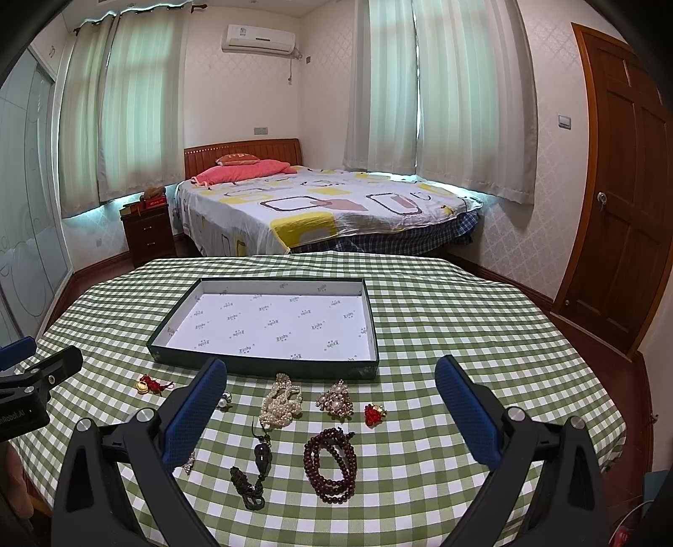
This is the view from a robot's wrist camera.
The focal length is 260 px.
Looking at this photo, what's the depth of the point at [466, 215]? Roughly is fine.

around 134 cm

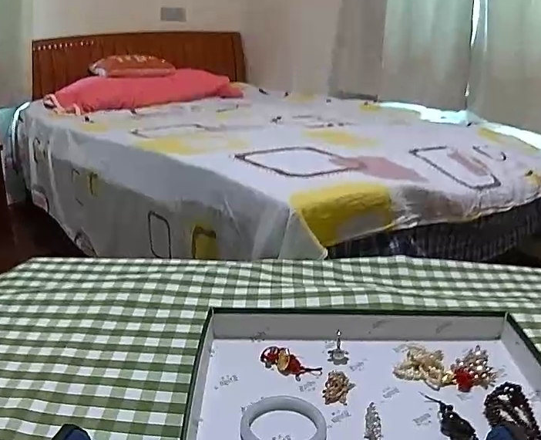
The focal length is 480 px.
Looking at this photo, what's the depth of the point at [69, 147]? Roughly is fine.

around 149 cm

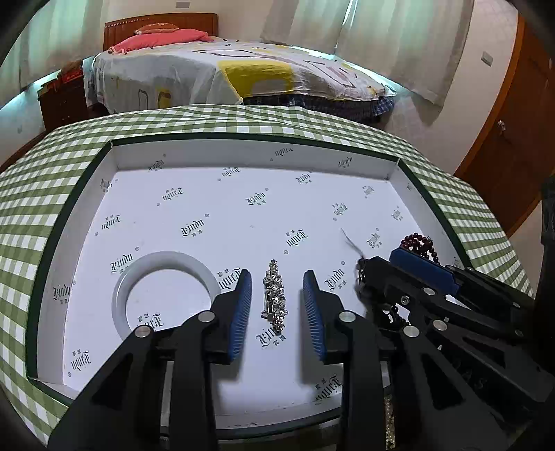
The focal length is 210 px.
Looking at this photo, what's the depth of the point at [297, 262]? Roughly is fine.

around 15 cm

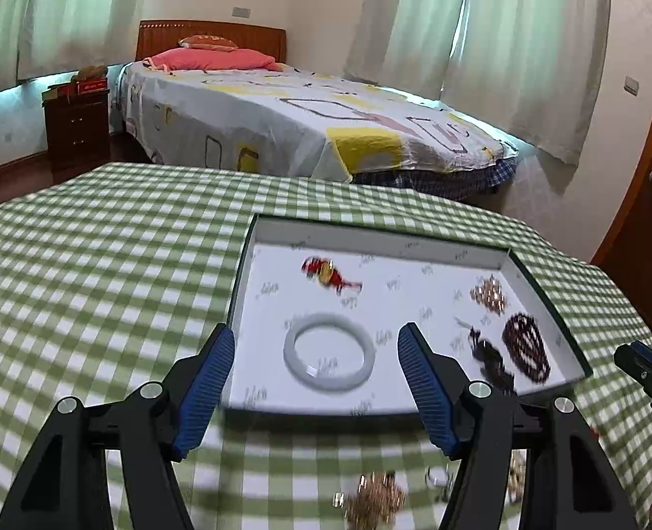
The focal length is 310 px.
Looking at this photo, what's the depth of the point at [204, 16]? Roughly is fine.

around 171 cm

